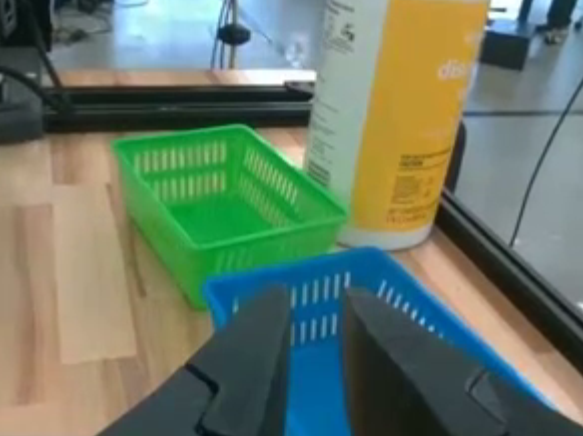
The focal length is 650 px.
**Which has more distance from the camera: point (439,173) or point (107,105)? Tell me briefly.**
From the camera's viewpoint, the farther of point (107,105) and point (439,173) is point (107,105).

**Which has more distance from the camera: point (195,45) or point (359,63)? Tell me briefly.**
From the camera's viewpoint, the farther of point (359,63) and point (195,45) is point (195,45).

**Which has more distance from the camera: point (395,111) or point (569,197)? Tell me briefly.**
From the camera's viewpoint, the farther of point (569,197) and point (395,111) is point (569,197).

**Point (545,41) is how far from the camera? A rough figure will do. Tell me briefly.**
The range from the camera to point (545,41) is 177 inches.

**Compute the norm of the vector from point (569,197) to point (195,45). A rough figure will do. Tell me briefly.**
Going straight from point (569,197) to point (195,45) covers 76 inches.

